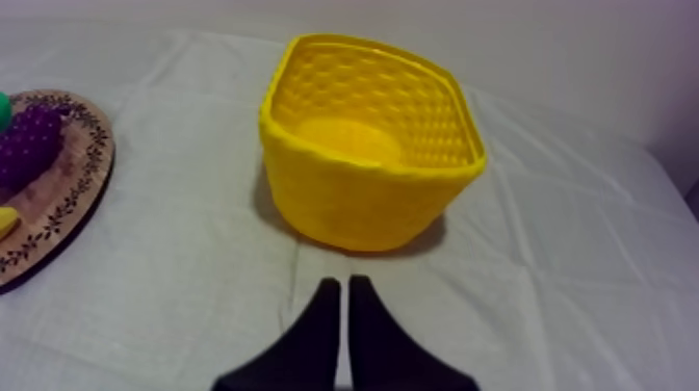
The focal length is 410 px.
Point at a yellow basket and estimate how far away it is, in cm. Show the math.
Pixel: (354, 198)
Endpoints: (260, 106), (465, 186)
Apparent span = √((465 - 260)² + (186 - 106)²) = 220 px
True span ≈ 16.3 cm
Depth = focal length · true span / apparent span = 410 · 16.3 / 220 = 30.4 cm
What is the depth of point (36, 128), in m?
0.292
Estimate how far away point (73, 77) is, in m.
0.426
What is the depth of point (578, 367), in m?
0.309
